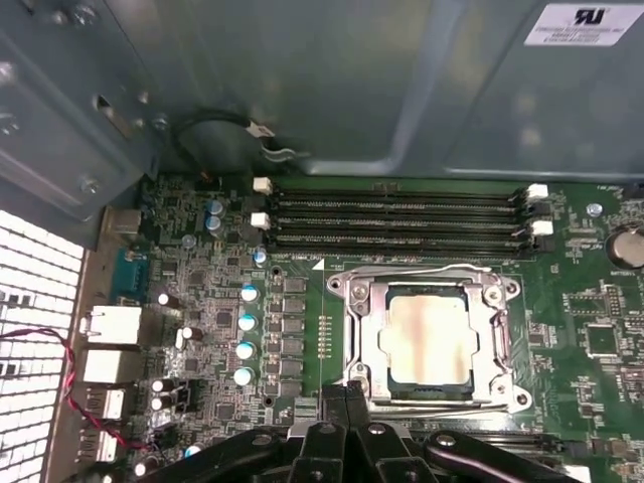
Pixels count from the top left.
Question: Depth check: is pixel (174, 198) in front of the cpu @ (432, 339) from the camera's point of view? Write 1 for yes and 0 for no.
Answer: 0

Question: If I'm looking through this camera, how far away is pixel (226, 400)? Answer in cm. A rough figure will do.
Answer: 20 cm

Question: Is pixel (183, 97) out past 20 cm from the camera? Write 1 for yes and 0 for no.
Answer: 0

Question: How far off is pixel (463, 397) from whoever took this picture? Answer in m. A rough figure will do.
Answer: 0.19 m

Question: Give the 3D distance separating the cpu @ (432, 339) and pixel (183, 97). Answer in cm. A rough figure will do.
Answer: 16 cm

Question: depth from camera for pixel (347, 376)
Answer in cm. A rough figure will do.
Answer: 20 cm

